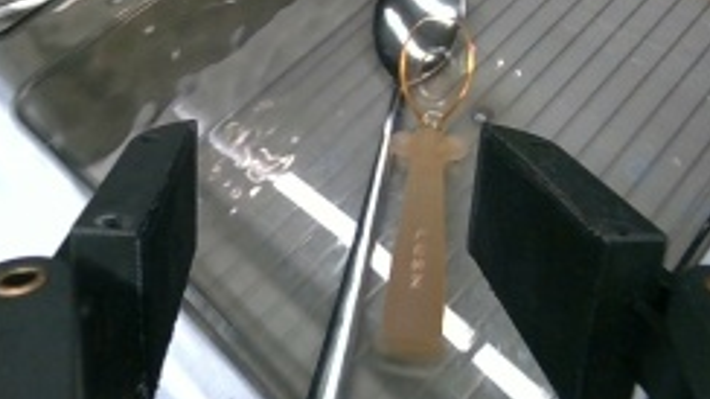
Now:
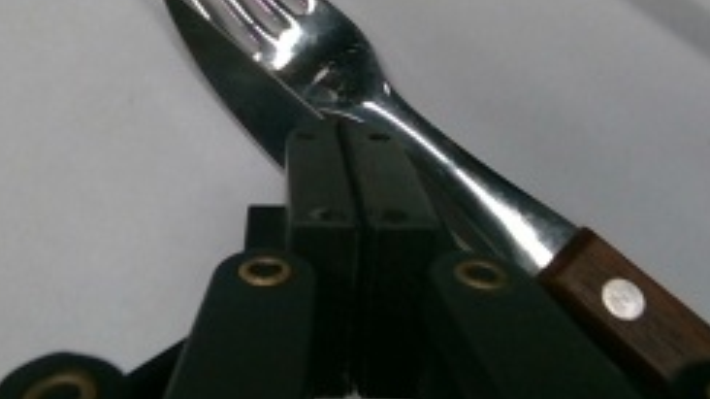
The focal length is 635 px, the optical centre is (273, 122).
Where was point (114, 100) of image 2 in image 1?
out of view
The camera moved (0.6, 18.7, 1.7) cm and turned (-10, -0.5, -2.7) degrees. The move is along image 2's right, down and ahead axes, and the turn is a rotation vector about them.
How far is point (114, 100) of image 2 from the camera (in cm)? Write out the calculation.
In image 1: out of view, so can't triangulate
Depth ~ 12.7 cm
